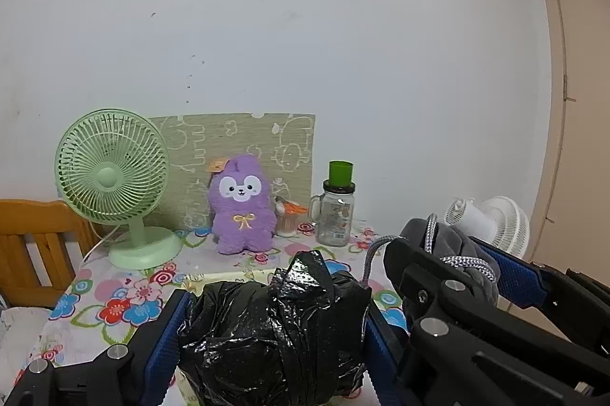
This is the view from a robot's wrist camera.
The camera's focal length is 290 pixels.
To increase the gap between the purple plush toy and the green desk fan by moving only the purple plush toy, do I sweep it left or right in the image?
[A] right [B] left
-> A
Suppose someone at the camera is told the purple plush toy is leftward of the green desk fan. Were they told the truth?
[A] no [B] yes
-> A
If a fog effect that thickens with distance were added to this image, which of the green desk fan or the purple plush toy would stay more clearly visible?
[A] the purple plush toy [B] the green desk fan
-> B
